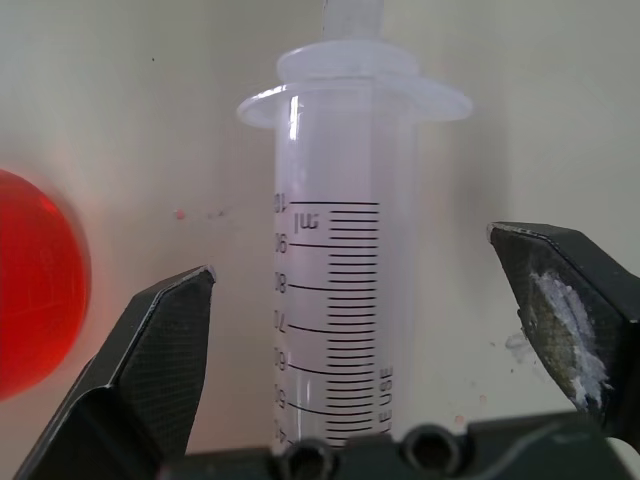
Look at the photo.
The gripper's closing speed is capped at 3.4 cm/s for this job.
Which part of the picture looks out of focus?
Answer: The dark parts along the bottom edge
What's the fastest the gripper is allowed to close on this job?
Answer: The gripper may close at up to 3.4 cm/s.
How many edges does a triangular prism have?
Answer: A triangular prism has nine edges.
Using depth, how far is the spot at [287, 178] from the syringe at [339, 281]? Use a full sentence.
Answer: The segment joining the spot at [287, 178] and the syringe at [339, 281] has a length of 2.5 centimetres.
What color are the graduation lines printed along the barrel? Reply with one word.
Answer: Black
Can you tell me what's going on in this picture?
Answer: A clear plastic syringe lies on a pale surface between two black gripper fingers, with a shiny red object at the left edge.
